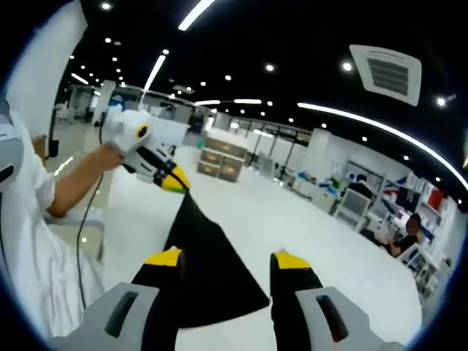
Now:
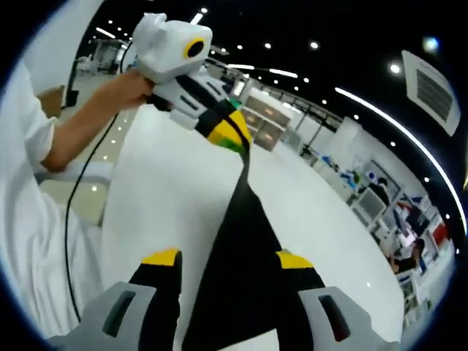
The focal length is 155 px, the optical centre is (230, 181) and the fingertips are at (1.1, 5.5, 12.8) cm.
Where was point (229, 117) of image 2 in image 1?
[172, 172]
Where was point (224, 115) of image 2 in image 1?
[169, 172]
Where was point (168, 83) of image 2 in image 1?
[131, 156]
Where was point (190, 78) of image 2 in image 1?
[145, 148]
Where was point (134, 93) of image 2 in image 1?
[112, 161]
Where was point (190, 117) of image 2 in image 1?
[148, 177]
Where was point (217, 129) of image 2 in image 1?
[165, 181]
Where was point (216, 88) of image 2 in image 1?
[163, 152]
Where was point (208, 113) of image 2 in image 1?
[158, 172]
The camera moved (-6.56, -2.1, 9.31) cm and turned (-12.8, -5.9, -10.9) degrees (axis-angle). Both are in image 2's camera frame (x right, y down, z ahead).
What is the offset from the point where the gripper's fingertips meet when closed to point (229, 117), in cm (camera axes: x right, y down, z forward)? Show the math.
In image 1: (172, 172)
Lens distortion: too large to triangulate
Depth by eye ≈ 16.4 cm
Right of the camera ≈ -0.1 cm
Down from the camera ≈ -7.2 cm
Offset = (right, down, depth) − fingertips = (-0.1, -7.2, 16.4) − (1.1, 5.5, 12.8) = (-1.2, -12.7, 3.6) cm
Between the fingers? no
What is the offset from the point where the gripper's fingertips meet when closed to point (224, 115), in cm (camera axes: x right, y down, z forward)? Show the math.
In image 1: (169, 172)
Lens distortion: too large to triangulate
Depth by eye ≈ 16.3 cm
Right of the camera ≈ -0.6 cm
Down from the camera ≈ -7.3 cm
Offset = (right, down, depth) − fingertips = (-0.6, -7.3, 16.3) − (1.1, 5.5, 12.8) = (-1.7, -12.8, 3.5) cm
Between the fingers? no
